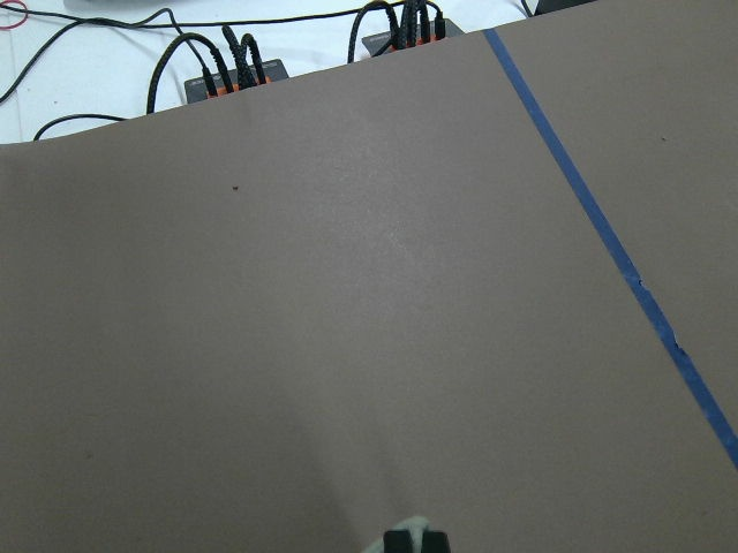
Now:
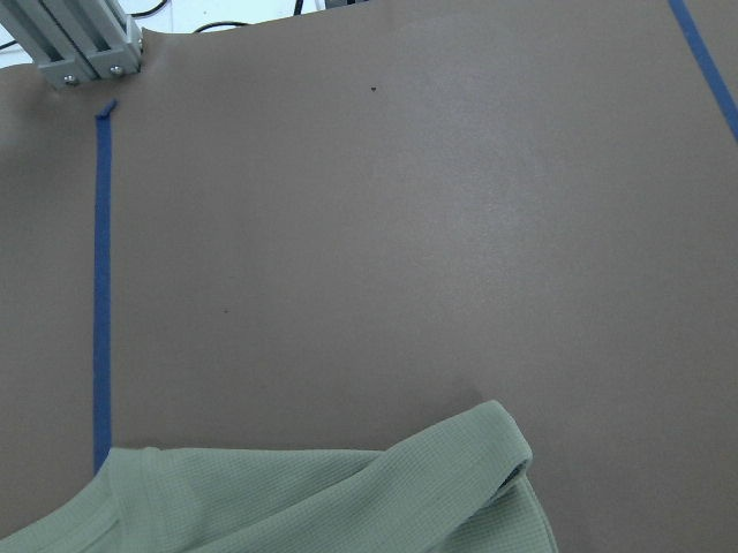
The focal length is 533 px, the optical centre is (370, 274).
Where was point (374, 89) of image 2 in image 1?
[235, 188]
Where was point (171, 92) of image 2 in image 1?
[10, 209]
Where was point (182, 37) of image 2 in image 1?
[19, 147]
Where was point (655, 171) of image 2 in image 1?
[518, 248]
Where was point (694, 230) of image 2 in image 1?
[560, 304]
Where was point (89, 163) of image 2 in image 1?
out of view
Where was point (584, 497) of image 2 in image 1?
out of view
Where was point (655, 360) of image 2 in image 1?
[540, 443]
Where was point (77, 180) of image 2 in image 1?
out of view
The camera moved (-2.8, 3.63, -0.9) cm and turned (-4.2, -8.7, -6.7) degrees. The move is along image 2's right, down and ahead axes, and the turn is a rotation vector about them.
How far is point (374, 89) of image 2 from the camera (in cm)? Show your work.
Match in image 1: (235, 188)
Lens distortion: small
Corrected for the turn = (235, 188) rotated by (4.2, 8.7, 6.7) degrees = (330, 140)
Parallax in y = 140 - 89 = 51 px
Pixels from centre = 140 - 274 = -134 px
Depth = (focal length * move down - pixels from centre * move ahead) / parallax = (533 * 3.63 - (-134) * (-0.9)) / 51 = (1934.79 - 120.6) / 51 = 1814.19 / 51 = 35.6 cm
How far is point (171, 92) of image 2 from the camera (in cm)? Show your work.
Match in image 1: (10, 209)
Lens distortion: small
Corrected for the turn = (10, 209) rotated by (4.2, 8.7, 6.7) degrees = (125, 142)
Parallax in y = 142 - 92 = 50 px
Pixels from centre = 142 - 274 = -132 px
Depth = (focal length * move down - pixels from centre * move ahead) / parallax = (533 * 3.63 - (-132) * (-0.9)) / 50 = (1934.79 - 118.8) / 50 = 1815.99 / 50 = 36.3 cm
